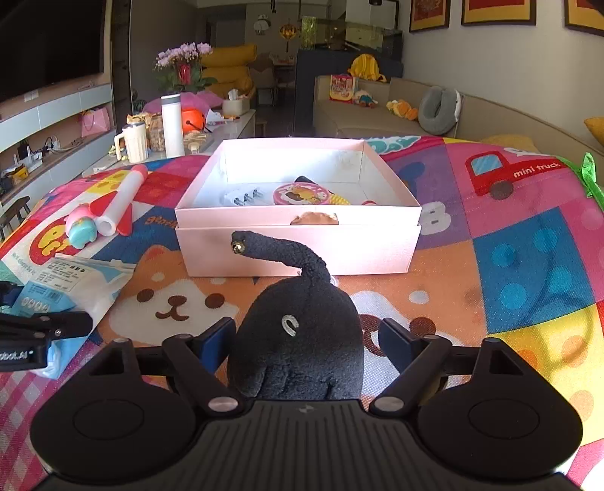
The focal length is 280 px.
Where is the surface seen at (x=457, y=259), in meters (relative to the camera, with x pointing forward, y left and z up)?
(0.235, -0.139, -0.004)

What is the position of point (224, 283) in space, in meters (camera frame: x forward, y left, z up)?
(0.232, 0.071, -0.024)

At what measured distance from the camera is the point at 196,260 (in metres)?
0.22

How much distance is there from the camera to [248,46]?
2.25 meters

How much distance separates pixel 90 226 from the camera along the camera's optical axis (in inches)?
9.81

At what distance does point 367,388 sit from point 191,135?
104.5 cm

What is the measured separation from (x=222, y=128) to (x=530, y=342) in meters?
1.36

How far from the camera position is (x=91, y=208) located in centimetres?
25.9

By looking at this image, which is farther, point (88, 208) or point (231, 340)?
point (88, 208)

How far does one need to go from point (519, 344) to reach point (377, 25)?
3.61 m

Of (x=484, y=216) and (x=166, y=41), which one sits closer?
(x=484, y=216)

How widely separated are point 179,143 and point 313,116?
1.65 metres

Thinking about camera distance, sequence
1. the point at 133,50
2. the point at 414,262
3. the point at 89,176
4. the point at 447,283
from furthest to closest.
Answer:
the point at 133,50
the point at 89,176
the point at 414,262
the point at 447,283

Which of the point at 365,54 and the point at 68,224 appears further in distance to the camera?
the point at 365,54

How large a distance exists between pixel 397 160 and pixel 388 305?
0.26 metres

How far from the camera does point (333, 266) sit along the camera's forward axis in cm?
23.8

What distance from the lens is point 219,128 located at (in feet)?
3.89

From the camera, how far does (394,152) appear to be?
41.8 centimetres

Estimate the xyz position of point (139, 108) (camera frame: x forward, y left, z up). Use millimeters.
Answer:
(2574, 1978, 1726)

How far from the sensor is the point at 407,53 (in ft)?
6.53

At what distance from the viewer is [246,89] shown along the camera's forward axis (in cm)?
203.1

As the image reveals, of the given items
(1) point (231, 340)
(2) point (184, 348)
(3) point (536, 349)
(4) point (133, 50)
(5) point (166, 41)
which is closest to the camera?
(2) point (184, 348)

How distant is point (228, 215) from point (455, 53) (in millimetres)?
2037
